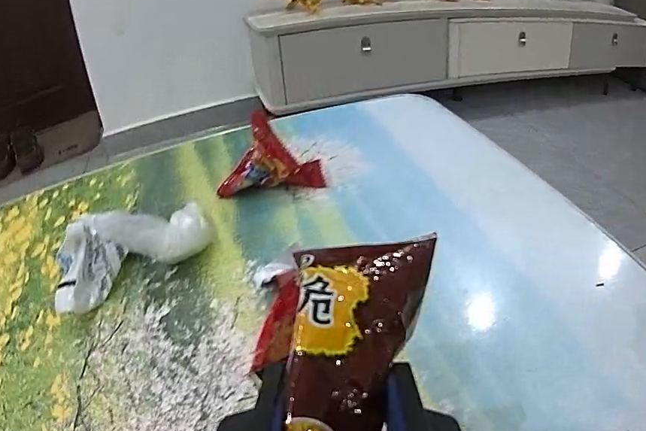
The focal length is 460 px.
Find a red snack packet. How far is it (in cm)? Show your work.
Pixel: (268, 163)
Edge pixels: (263, 111), (271, 187)
Apparent span = sqrt((271 - 263)**2 + (187 - 111)**2) = 76 px
True span ~ 6.5 cm
Depth = focal length * true span / apparent span = 460 * 6.5 / 76 = 39.3 cm
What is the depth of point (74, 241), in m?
0.303
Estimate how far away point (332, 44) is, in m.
1.317
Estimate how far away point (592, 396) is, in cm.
22.2
